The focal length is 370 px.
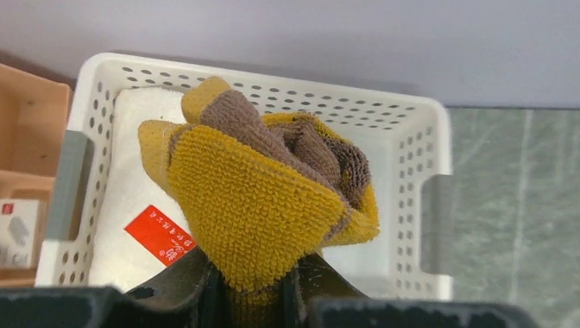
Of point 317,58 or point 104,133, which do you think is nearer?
point 104,133

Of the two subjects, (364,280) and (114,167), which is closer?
(114,167)

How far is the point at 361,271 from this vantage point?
1.148 feet

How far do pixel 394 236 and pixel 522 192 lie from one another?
0.536 ft

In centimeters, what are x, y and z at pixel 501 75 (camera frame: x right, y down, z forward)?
(20.4, -8.5, 36.6)

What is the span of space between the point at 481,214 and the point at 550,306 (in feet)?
0.376

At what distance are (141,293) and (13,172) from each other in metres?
0.275

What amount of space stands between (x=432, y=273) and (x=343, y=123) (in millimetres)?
154

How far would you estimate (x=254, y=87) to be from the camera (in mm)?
305

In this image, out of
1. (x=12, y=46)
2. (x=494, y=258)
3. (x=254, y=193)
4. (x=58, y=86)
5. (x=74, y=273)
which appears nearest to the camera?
(x=254, y=193)

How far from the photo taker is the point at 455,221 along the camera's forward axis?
1.254ft

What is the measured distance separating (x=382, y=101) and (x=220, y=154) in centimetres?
24.3

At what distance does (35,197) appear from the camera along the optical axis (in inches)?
11.53

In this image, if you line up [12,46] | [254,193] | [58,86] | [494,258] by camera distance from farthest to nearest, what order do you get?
[494,258]
[58,86]
[12,46]
[254,193]

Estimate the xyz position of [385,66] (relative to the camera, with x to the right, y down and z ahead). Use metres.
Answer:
(0.085, -0.086, 0.338)

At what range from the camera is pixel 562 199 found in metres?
0.406

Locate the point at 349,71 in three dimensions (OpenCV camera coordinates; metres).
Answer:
(0.054, -0.084, 0.344)

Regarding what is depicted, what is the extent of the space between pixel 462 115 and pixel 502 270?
0.547 ft

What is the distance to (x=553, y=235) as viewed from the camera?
1.298 feet

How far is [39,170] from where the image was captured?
1.013ft

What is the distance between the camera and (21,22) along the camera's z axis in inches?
10.05

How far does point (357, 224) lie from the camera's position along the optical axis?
0.108 m

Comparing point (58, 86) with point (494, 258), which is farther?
point (494, 258)
